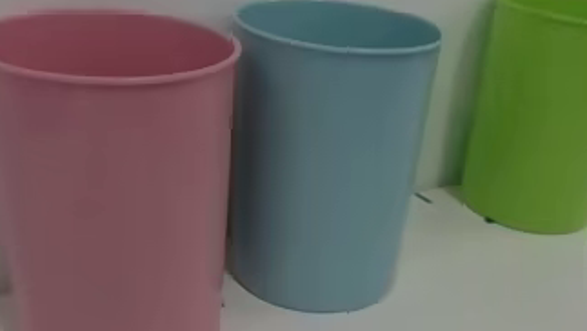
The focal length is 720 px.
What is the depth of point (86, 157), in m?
0.405
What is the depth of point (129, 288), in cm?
46.0
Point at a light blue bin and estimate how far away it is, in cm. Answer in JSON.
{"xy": [328, 130], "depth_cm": 51.4}
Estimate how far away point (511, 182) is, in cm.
74.3
